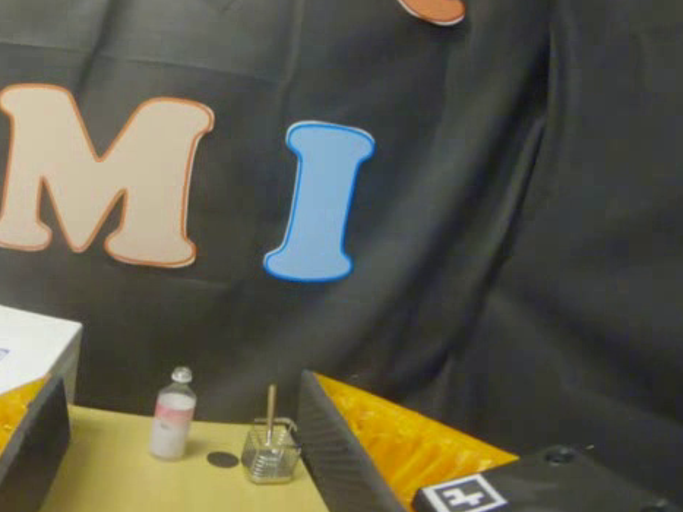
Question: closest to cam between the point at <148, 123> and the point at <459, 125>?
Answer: the point at <148, 123>

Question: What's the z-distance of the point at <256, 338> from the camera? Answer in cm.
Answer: 83.3cm

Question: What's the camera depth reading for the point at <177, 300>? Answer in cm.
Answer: 76.5cm

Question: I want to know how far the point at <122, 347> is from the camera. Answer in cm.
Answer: 75.1cm

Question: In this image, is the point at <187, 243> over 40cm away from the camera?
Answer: yes

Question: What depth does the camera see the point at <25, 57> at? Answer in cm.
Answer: 58.3cm

